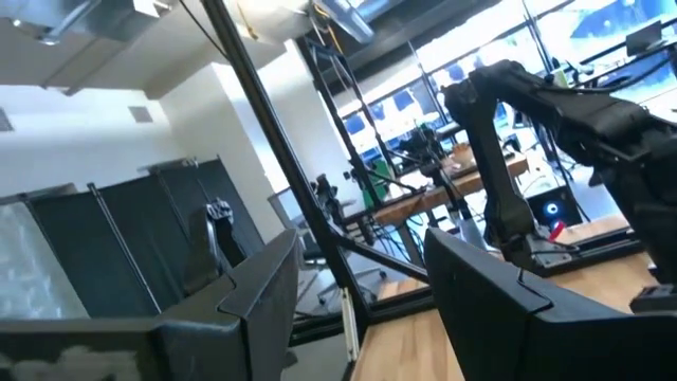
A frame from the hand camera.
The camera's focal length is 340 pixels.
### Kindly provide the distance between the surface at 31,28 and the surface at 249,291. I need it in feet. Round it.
11

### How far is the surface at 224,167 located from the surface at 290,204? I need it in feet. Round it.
4

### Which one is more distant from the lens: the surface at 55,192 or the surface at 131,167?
surface at 131,167

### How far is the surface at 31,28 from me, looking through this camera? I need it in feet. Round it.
8

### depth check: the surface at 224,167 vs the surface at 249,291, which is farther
surface at 224,167

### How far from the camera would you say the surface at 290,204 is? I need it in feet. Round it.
10

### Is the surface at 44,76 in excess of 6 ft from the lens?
Yes

